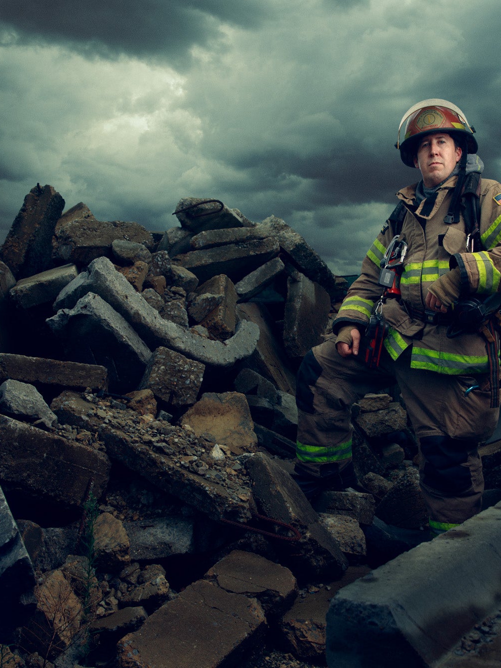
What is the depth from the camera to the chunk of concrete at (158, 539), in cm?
316.8
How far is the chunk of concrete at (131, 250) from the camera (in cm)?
560.5
